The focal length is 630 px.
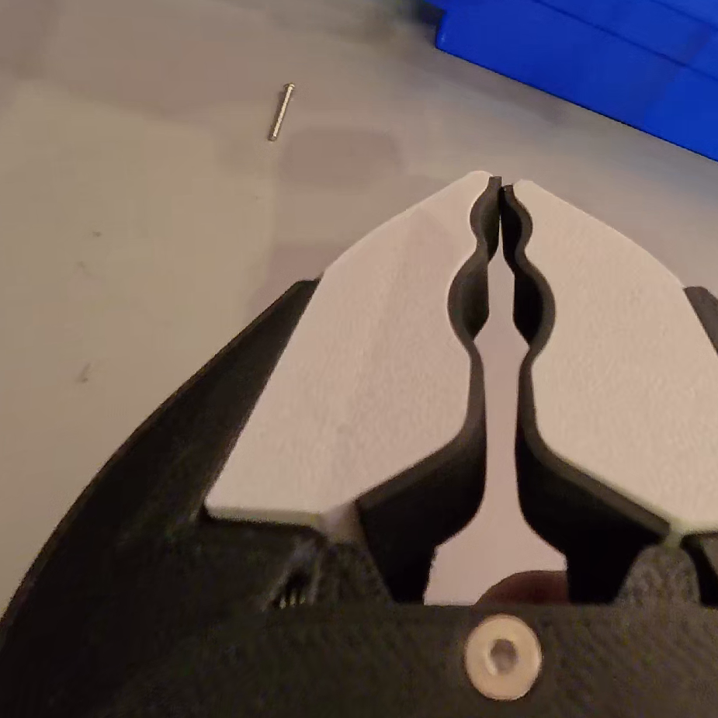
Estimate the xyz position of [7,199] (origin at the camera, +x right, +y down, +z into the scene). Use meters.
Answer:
(-0.102, -0.051, 0.211)

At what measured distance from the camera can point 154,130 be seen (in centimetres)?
24.1

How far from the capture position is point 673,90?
0.968 ft

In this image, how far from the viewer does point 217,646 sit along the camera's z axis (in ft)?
0.200

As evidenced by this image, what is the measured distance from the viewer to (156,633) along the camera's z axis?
0.220ft

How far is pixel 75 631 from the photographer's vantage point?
0.069 metres

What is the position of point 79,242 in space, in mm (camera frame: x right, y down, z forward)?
(-81, -38, 208)

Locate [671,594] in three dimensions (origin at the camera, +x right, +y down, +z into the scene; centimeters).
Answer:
(2.9, 2.1, 5.9)

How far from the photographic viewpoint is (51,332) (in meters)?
0.191

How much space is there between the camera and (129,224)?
21.6 cm

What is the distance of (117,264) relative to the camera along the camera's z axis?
20.7 cm

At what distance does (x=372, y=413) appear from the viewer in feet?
0.262
